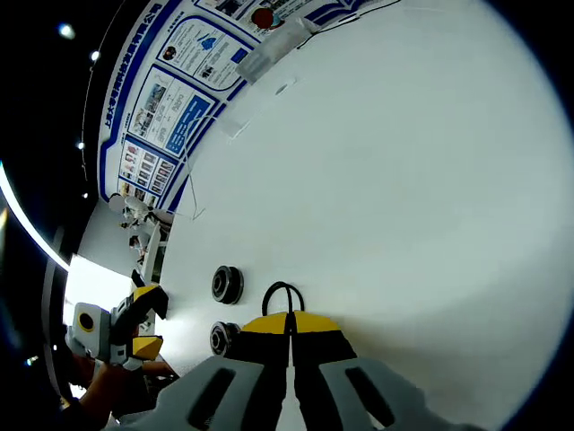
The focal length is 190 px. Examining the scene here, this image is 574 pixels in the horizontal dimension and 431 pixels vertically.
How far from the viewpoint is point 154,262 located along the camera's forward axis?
5.749 feet

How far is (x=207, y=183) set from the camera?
0.472 meters

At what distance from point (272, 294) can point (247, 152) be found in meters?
0.276

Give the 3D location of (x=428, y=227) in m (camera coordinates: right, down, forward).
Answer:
(0.077, 0.003, 0.086)

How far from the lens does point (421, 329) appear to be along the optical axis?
0.223 feet

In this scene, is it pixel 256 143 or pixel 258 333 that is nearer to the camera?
pixel 258 333

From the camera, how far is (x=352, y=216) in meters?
0.127

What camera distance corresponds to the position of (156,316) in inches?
19.15

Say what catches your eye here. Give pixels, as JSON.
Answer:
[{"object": "ring", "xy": [282, 295]}]

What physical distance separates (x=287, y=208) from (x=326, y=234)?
2.26 inches

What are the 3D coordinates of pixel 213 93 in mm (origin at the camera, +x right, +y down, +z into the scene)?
(-885, -1484, 1693)

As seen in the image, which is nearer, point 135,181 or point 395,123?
point 395,123

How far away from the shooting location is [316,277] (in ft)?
0.424

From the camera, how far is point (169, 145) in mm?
2161

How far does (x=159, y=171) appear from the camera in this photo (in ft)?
8.251

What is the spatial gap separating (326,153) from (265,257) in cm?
11.4

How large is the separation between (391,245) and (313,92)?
271 mm

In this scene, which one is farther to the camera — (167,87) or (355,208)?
(167,87)
